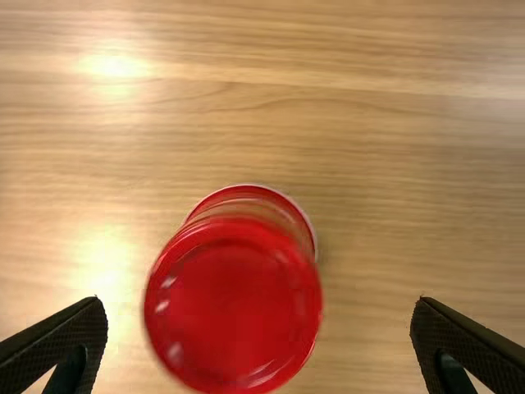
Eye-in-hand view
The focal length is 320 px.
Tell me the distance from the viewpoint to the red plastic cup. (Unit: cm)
11
